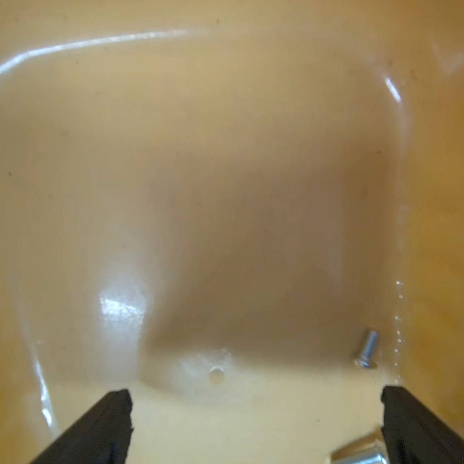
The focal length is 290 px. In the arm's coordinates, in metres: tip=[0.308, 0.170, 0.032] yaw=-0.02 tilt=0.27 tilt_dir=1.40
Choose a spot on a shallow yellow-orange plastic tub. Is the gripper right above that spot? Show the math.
Shallow yellow-orange plastic tub: at (248, 144)
Where the gripper would land: (253, 368)
Error right in the picture ≈ -0.003 m
Error up in the picture ≈ 0.079 m
Picture right, in the arm's axes = (cos(yaw), sin(yaw)) = (cos(-0.02), sin(-0.02)) = (1.000, -0.020)
Picture up, in the arm's axes = (-sin(yaw), cos(yaw)) = (0.020, 1.000)
Move = error right * picture right + error up * picture up = -0.003 * (1.000, -0.020) + 0.079 * (0.020, 1.000) = (-0.001, 0.079) m
Target = tip + move = (0.308, 0.170) + (-0.001, 0.079) = (0.307, 0.249) m
Distance to move = sqrt((-0.001)^2 + 0.079^2) = 0.079 m
Lined up (within 0.02 m)? 0.079 >= 0.02, so no
